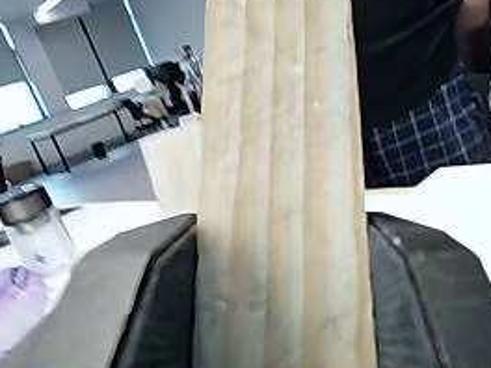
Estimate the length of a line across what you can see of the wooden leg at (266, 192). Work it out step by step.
Real size ≈ 2.7 cm
Opposite edges: (199, 197), (361, 186)
Size in pixels = √((361 - 199)² + (197 - 186)²) = 162 px
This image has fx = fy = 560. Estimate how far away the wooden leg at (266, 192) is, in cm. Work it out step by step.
Distance = focal length × real size / size in pixels = 560 × 2.7 / 162 = 9.3 cm
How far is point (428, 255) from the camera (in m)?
0.072
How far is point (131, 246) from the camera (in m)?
0.077
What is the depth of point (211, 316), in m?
0.085
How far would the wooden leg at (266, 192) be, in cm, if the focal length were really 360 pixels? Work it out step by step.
Distance = focal length × real size / size in pixels = 360 × 2.7 / 162 = 6.0 cm
